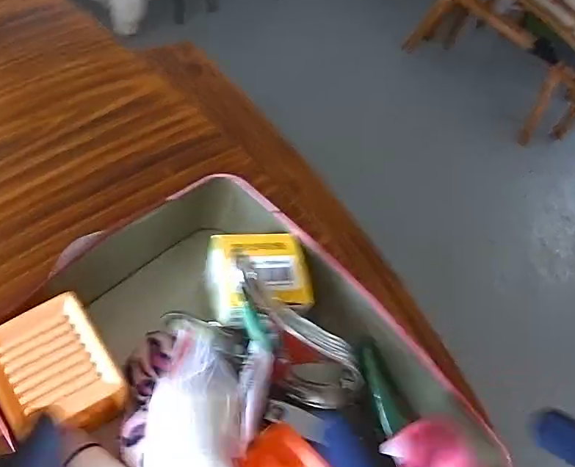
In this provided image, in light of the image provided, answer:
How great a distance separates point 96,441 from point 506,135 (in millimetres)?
2339

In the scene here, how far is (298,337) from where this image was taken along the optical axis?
213 mm

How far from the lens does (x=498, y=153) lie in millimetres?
1948

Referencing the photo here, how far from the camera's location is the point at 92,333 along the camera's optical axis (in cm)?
18.1

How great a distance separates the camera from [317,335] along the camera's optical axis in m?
0.218

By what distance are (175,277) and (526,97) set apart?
291.7cm

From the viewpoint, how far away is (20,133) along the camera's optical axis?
11.97 inches

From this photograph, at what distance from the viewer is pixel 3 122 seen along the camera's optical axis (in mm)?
305

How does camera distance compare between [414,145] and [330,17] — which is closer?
[414,145]

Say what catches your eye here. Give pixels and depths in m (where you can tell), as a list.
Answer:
- orange ribbed plastic soap dish (52,362): 0.168 m
- crumpled clear plastic bag (192,432)

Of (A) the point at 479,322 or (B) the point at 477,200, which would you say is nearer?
(A) the point at 479,322

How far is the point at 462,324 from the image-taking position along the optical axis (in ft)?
4.297

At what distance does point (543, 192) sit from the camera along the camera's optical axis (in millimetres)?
1918

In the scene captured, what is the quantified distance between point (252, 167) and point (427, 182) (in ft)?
4.592

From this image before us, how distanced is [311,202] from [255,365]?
565mm

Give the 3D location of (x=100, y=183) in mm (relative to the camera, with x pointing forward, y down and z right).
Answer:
(296, -38, -129)

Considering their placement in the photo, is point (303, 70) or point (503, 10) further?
point (503, 10)

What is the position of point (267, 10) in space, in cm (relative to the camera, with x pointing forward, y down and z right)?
(207.1, -111.4, -4.9)
